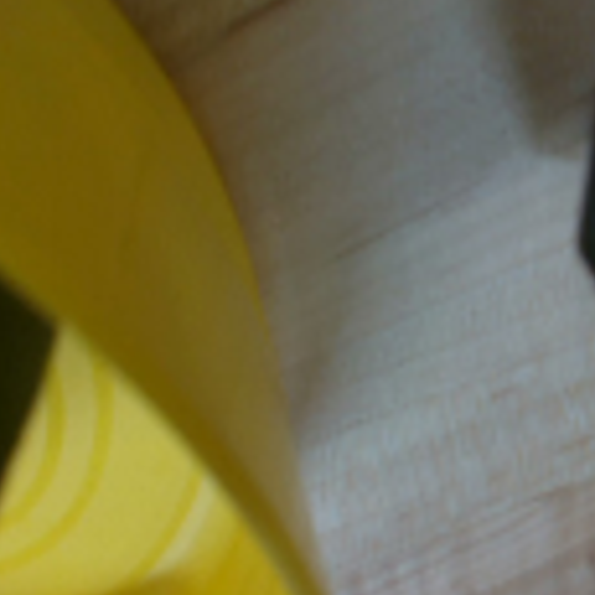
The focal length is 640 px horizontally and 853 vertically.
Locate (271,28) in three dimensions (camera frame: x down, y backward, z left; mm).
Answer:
(-22, -70, 3)

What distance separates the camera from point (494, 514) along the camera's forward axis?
3.96 inches

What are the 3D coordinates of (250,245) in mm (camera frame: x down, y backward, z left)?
(-5, -80, 6)

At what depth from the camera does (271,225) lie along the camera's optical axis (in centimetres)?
7.9

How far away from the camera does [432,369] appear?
89 mm

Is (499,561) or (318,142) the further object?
(499,561)

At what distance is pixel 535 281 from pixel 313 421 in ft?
0.110

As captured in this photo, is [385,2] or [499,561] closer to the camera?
[385,2]

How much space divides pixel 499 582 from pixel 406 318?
0.044 meters

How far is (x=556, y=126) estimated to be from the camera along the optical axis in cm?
7.5

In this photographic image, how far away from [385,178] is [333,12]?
16mm

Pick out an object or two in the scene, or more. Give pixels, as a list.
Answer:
- yellow dish (137, 344)

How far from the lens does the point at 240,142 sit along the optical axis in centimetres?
7.5

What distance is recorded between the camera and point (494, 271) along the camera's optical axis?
0.270 feet

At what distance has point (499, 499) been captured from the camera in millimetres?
99

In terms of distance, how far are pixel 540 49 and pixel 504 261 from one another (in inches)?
0.80

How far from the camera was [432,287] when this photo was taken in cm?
8.3
